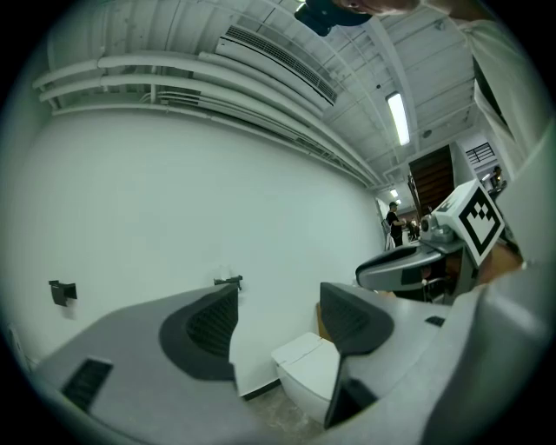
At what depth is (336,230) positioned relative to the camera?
166.5 centimetres

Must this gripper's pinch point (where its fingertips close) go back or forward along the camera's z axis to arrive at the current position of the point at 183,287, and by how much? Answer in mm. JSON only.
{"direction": "forward", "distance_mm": 495}

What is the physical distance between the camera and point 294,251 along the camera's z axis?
1.151m

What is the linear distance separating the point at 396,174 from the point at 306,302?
3824mm

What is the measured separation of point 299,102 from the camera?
1.014 m

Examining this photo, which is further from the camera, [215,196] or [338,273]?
[338,273]

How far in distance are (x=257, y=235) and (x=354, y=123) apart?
83.28 inches

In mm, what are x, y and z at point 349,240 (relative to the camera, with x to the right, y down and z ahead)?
(1060, 278, 1821)

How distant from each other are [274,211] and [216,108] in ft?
3.735

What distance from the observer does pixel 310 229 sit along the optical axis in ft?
4.452

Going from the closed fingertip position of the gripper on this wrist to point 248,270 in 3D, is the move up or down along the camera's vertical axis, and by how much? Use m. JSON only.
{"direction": "down", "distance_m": 0.286}

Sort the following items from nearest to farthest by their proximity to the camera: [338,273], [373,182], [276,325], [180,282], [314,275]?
[180,282] → [276,325] → [314,275] → [338,273] → [373,182]

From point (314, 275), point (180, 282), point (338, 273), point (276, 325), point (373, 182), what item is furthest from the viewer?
point (373, 182)

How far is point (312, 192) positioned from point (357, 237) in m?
1.199

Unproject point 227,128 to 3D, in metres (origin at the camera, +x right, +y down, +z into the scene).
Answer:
(-0.516, -0.935, 1.095)

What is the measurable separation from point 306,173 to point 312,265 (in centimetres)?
113.4

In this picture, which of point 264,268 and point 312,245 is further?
point 312,245

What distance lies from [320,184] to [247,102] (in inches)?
51.62

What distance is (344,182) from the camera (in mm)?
2320

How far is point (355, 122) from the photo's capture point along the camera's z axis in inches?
59.23

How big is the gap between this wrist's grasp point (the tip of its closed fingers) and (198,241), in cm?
80.3

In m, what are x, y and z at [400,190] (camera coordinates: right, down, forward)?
(4.448, -1.144, 3.745)

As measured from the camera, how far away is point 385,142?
6.013 feet

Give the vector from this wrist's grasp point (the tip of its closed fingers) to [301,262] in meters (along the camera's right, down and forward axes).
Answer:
(0.192, 0.321, 1.042)

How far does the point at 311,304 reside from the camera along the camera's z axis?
1082 millimetres

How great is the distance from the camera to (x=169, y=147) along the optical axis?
0.737m

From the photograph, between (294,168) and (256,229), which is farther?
(294,168)
